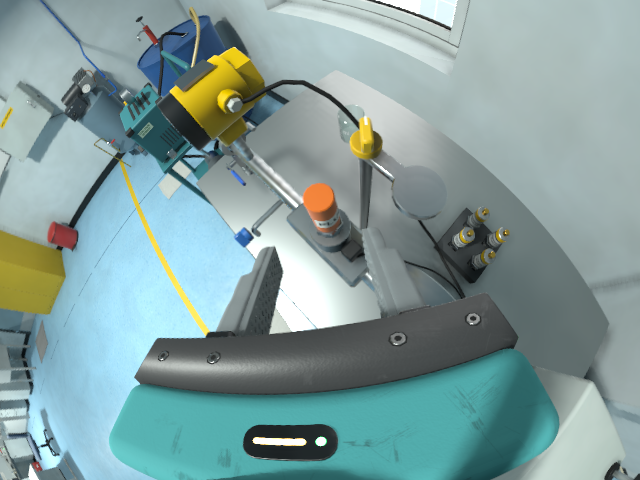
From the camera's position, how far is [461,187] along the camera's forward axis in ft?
1.75

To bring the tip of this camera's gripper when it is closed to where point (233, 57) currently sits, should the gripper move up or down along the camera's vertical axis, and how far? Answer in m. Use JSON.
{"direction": "up", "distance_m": 0.217}

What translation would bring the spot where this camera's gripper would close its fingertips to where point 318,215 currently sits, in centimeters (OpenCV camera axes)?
(-0.2, -2.8, 6.3)

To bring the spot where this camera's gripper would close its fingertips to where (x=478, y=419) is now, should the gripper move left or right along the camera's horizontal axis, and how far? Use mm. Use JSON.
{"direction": "right", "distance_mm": 29}

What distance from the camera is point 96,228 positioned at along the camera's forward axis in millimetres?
1860

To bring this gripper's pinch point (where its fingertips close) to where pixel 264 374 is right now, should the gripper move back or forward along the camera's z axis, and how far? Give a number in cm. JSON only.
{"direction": "back", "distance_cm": 9.9}

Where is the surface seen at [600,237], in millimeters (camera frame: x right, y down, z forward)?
(910, -8, 428)

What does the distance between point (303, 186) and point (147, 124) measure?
0.66 metres

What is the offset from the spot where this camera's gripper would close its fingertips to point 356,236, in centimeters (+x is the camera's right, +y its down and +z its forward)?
(4.6, -1.1, 16.1)

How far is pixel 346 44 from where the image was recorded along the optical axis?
0.79 metres

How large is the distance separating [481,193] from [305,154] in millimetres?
465

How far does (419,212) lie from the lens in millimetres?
181

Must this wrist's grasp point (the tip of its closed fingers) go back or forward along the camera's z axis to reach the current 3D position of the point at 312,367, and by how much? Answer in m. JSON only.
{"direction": "back", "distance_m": 0.099}

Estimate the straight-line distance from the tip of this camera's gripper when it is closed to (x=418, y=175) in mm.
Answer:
107

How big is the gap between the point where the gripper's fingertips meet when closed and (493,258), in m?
0.40

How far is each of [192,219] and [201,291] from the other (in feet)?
1.75

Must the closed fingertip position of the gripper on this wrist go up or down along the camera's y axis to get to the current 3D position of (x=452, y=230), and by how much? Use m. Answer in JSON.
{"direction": "up", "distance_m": 0.027}

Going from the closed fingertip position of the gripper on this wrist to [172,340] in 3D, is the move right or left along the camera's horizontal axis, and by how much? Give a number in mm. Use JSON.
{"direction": "left", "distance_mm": 51}

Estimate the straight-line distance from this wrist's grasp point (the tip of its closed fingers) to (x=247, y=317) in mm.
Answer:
70

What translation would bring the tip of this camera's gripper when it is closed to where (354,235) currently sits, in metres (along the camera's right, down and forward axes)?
(0.043, -0.013, 0.161)
